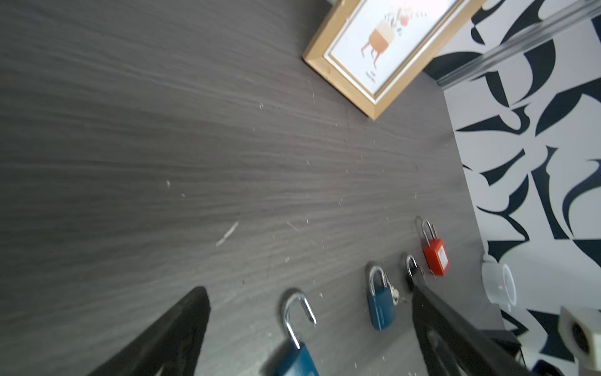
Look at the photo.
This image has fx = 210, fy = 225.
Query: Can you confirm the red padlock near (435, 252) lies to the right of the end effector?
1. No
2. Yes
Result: 2. Yes
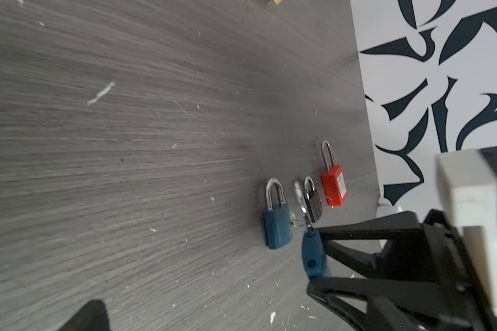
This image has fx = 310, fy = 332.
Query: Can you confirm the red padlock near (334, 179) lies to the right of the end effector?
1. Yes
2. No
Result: 1. Yes
